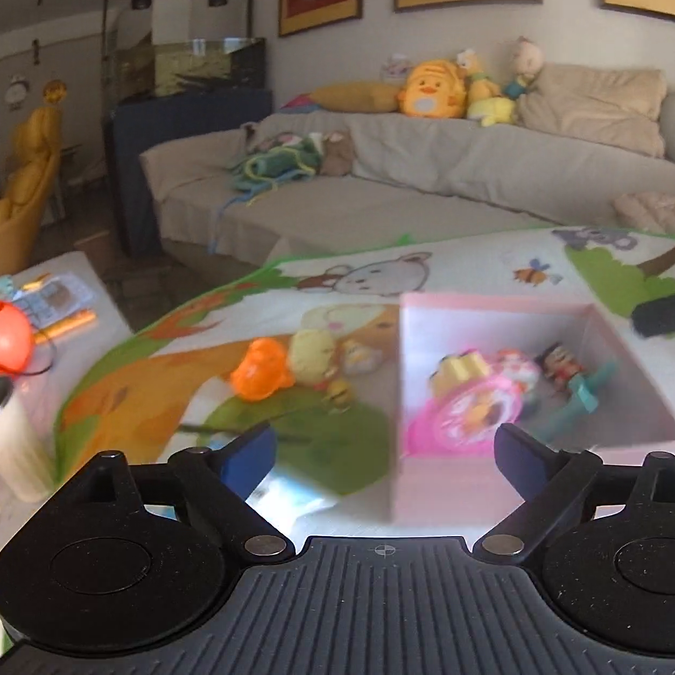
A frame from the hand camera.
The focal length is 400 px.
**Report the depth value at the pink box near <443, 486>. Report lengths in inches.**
approximately 8.3 in

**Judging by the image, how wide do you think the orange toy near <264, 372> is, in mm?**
approximately 55 mm

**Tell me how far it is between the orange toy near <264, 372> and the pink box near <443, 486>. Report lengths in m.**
approximately 0.189 m

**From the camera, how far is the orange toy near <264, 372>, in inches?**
approximately 13.1 in

